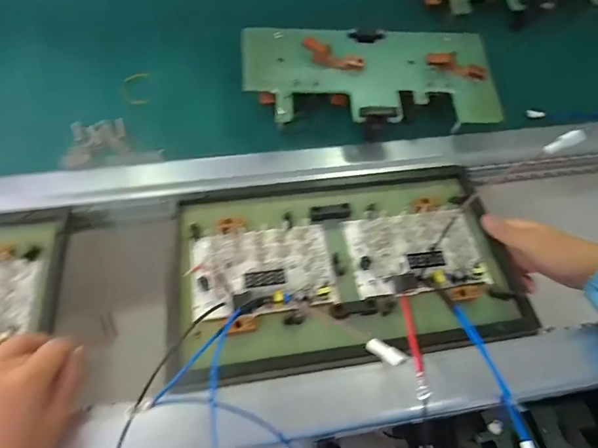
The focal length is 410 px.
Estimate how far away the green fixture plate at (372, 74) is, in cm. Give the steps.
Edge pixels: (241, 75), (494, 84)
True size ≈ 30.0 cm
Apparent size = √((494 − 241)² + (84 − 75)²) = 253 px
Distance = focal length × true size ÷ apparent size = 410 × 30.0 ÷ 253 = 48.6 cm
